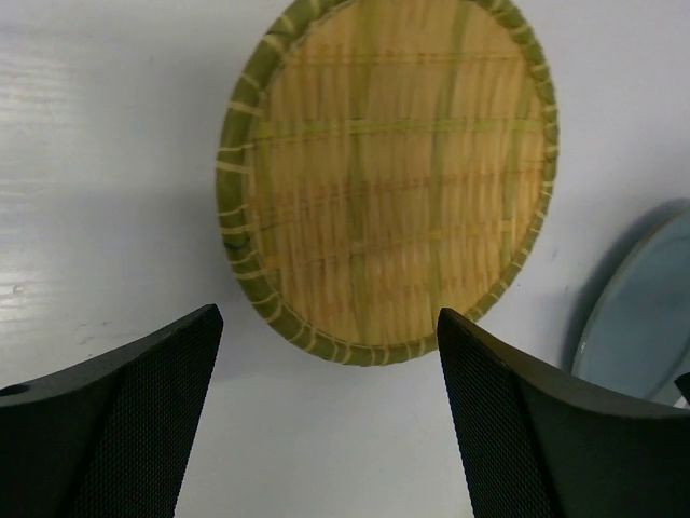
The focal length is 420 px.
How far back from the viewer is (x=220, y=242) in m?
0.18

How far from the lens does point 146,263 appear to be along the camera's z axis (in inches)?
6.50

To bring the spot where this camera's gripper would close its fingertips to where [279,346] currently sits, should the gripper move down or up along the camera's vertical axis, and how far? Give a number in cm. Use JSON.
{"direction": "down", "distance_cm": 2.3}

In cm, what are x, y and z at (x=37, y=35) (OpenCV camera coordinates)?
(-9.5, -7.1, 13.0)

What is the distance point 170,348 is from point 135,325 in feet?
0.25

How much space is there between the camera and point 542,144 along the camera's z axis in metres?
0.21

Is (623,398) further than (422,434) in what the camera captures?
No

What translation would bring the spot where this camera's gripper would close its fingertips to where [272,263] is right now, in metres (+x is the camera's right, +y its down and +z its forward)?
(-0.023, -0.017, 0.021)

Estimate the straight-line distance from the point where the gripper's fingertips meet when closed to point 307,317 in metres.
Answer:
0.04

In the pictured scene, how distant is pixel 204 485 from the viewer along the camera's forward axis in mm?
209

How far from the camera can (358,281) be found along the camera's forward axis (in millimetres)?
195

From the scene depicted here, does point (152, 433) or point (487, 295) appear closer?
point (152, 433)

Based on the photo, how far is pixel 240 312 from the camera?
189 mm

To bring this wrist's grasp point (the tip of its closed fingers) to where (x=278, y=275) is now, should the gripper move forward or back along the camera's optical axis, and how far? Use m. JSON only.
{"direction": "forward", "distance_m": 0.024}

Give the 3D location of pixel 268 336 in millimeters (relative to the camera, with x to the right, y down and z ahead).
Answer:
(-35, 35, 199)

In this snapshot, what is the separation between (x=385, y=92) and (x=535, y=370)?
12.7 cm

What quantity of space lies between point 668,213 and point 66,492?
0.40 m

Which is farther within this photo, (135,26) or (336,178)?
(336,178)

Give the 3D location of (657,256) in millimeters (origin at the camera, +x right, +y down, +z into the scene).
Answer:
(237, -4, 315)

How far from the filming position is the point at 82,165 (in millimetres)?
146

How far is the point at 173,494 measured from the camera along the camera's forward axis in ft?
0.36

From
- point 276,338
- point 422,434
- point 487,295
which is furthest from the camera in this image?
point 422,434

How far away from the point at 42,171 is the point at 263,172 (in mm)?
74

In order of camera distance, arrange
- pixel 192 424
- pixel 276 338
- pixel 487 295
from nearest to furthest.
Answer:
pixel 192 424 < pixel 276 338 < pixel 487 295

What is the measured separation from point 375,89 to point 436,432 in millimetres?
217

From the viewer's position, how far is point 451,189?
20.7 cm

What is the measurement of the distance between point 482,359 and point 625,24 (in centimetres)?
24.9
